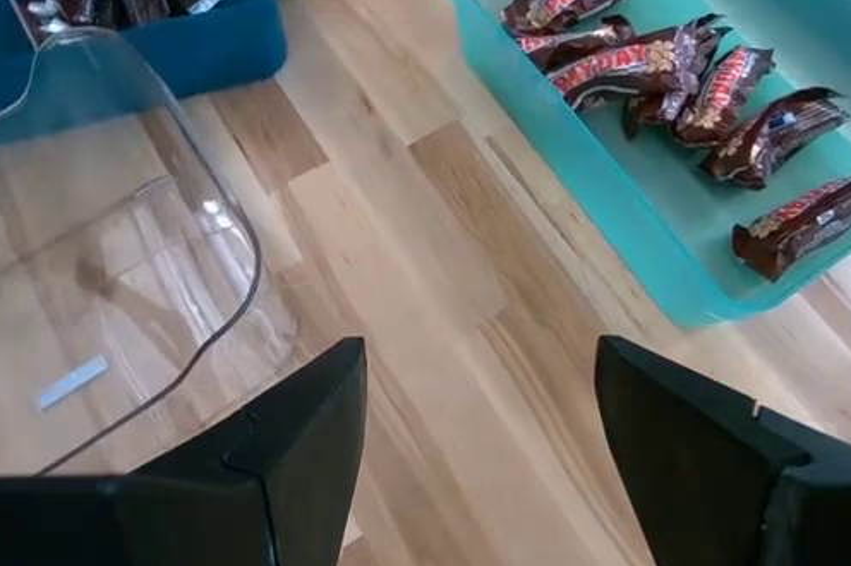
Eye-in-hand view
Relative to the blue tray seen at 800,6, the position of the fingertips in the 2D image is lower.
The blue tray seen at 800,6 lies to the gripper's right.
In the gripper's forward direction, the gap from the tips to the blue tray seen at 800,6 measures 10.8in.
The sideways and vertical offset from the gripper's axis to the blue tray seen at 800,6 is 8.2in right and 3.3in up.
